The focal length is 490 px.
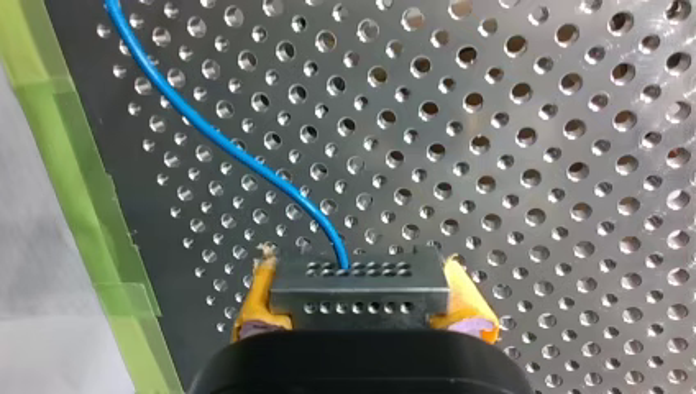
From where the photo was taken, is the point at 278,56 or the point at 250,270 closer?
the point at 278,56

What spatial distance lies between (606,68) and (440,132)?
0.237 ft

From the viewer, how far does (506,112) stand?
0.725 ft

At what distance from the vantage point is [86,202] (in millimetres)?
294

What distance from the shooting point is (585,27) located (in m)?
0.201

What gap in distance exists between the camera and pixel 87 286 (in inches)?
12.78

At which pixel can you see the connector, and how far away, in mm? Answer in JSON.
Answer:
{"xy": [358, 288], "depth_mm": 112}

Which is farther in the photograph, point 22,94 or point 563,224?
point 22,94

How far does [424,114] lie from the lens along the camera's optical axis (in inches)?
9.11

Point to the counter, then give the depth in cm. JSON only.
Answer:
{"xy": [534, 164], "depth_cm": 22.8}

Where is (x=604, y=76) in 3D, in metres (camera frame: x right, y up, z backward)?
(0.106, 0.056, -0.207)

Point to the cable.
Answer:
(209, 132)

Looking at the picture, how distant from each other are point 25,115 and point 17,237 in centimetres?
9.3

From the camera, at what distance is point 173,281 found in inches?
11.99

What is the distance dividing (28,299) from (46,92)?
16.4 cm

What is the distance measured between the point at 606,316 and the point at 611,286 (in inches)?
0.69

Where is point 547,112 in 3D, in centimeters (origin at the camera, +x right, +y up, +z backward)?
(8.8, 4.4, -22.1)

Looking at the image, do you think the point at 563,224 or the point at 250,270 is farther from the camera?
the point at 250,270

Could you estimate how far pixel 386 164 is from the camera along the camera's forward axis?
244mm

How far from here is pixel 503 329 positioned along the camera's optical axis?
26.7 centimetres
